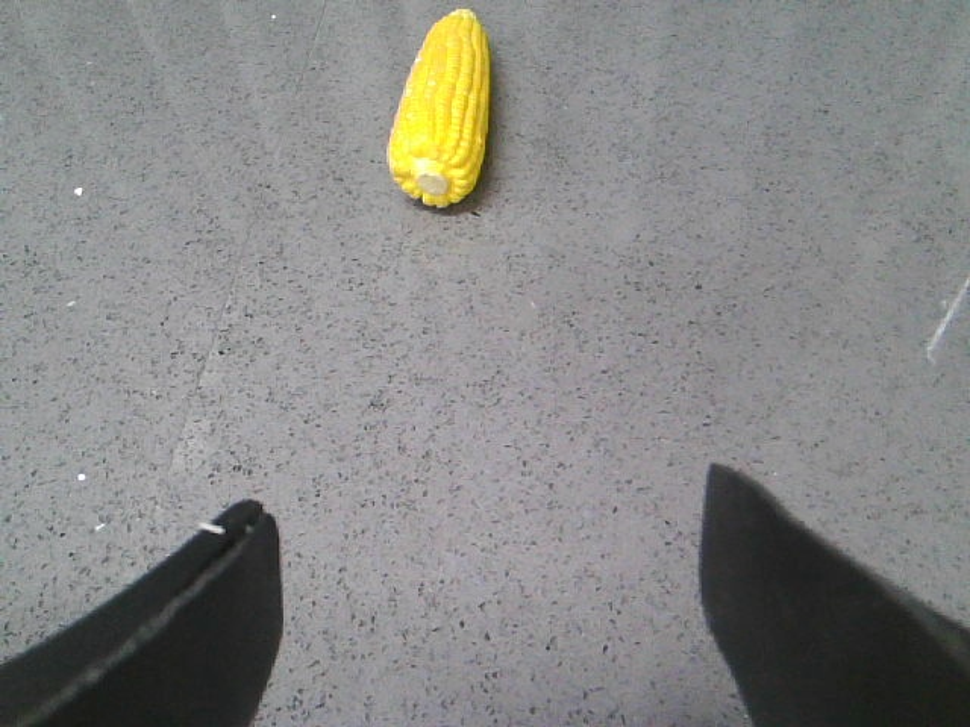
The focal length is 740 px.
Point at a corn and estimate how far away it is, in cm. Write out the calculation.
Pixel: (435, 147)
Edge pixels: (402, 95), (487, 117)
Span in the image = √((487 − 402)² + (117 − 95)²) = 88 px
Real span ≈ 4.9 cm
Distance from the camera = focal length × real span ÷ span in the image = 740 × 4.9 ÷ 88 = 41.2 cm
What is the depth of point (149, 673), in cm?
7.6
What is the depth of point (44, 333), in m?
0.367
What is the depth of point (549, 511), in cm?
30.1
